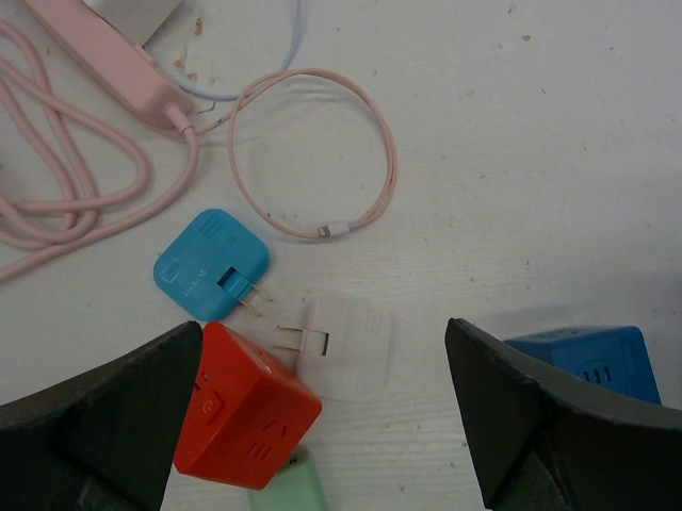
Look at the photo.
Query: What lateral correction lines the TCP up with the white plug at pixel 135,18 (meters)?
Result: left by 0.131 meters
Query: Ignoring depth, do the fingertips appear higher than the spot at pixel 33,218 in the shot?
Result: no
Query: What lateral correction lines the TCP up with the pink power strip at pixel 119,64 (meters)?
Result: left by 0.131 meters
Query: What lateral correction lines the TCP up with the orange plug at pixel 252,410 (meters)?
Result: left by 0.038 meters
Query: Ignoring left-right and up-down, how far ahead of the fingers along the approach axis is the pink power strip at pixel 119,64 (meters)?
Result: 0.178 meters
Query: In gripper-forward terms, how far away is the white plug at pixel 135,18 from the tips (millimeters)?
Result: 221 millimeters
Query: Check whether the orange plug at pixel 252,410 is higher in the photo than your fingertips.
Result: no
